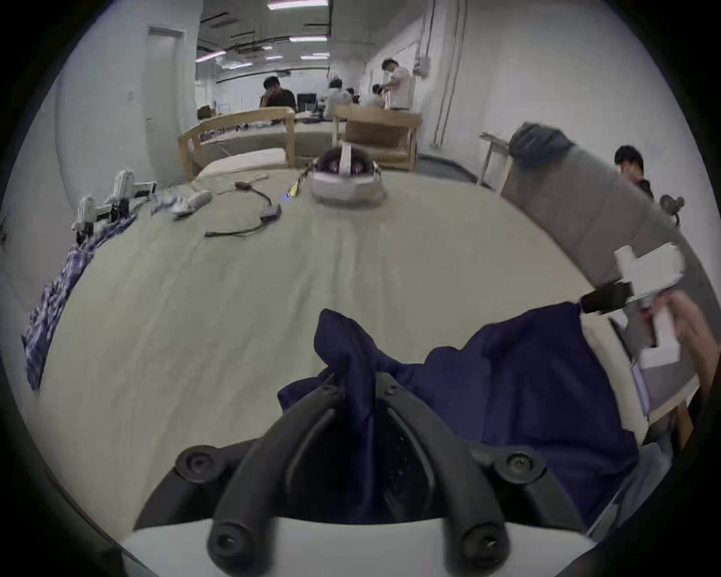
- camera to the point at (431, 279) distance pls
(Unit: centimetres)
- 33.4cm from the camera.
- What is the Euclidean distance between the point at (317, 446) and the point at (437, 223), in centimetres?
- Estimated: 50.3cm.
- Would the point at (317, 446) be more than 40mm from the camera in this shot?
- yes
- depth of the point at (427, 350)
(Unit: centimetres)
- Looks like 24.8cm.
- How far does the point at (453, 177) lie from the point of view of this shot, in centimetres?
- Depth: 262.1cm.
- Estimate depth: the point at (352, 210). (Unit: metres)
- 0.466m from the camera.
